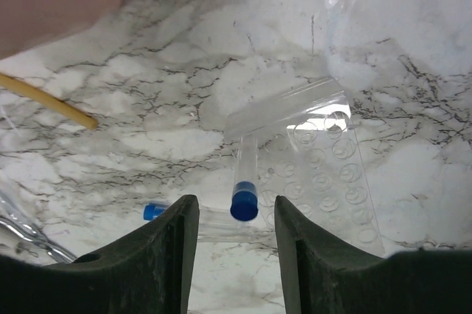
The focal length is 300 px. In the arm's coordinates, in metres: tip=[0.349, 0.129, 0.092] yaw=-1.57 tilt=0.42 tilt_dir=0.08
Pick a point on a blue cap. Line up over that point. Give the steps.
Blue cap: pixel (245, 202)
Where the gripper would land: (235, 201)
Error right in the picture: about 0.005 m
Error up in the picture: about 0.007 m
Picture right, in the arm's axes = (cos(yaw), sin(yaw)) = (cos(-1.57), sin(-1.57)) = (0.001, -1.000)
Picture up, in the arm's axes = (-sin(yaw), cos(yaw)) = (1.000, 0.001)
Move = error right * picture right + error up * picture up = 0.005 * (0.001, -1.000) + 0.007 * (1.000, 0.001) = (0.007, -0.005) m
Goal = tip + move = (0.349, 0.129) + (0.007, -0.005) = (0.356, 0.124) m
Length of the move = sqrt(0.007^2 + (-0.005)^2) = 0.009 m
Already lined up (within 0.02 m)? 0.009 < 0.02, so yes
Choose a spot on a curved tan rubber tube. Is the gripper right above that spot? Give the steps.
Curved tan rubber tube: pixel (13, 84)
Where the gripper would land: (235, 201)
Error right in the picture: about -0.156 m
Error up in the picture: about 0.047 m
Picture right, in the arm's axes = (cos(yaw), sin(yaw)) = (cos(-1.57), sin(-1.57)) = (0.001, -1.000)
Picture up, in the arm's axes = (-sin(yaw), cos(yaw)) = (1.000, 0.001)
Move = error right * picture right + error up * picture up = -0.156 * (0.001, -1.000) + 0.047 * (1.000, 0.001) = (0.047, 0.156) m
Goal = tip + move = (0.349, 0.129) + (0.047, 0.156) = (0.396, 0.285) m
Length of the move = sqrt(0.047^2 + 0.156^2) = 0.163 m
Lined up (within 0.02 m)? 0.163 >= 0.02, so no
